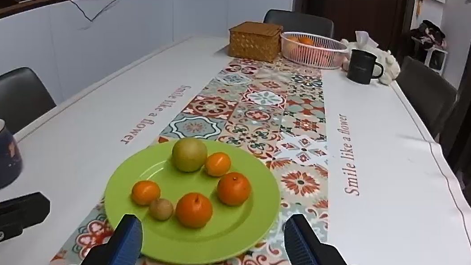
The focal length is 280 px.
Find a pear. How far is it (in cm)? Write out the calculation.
Pixel: (189, 154)
Edge pixels: (187, 172), (191, 137)
Size in the image = √((191 − 187)² + (172 − 137)²) = 35 px
Real size ≈ 4.7 cm
Distance from the camera = focal length × real size ÷ size in the image = 280 × 4.7 ÷ 35 = 37.6 cm
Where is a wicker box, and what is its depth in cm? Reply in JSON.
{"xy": [254, 40], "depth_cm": 84.9}
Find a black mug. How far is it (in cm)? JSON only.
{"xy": [362, 67], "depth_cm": 74.9}
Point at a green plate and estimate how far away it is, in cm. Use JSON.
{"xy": [245, 235], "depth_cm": 28.4}
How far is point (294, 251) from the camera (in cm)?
10.6
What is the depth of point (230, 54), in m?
0.906
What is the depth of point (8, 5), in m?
1.005
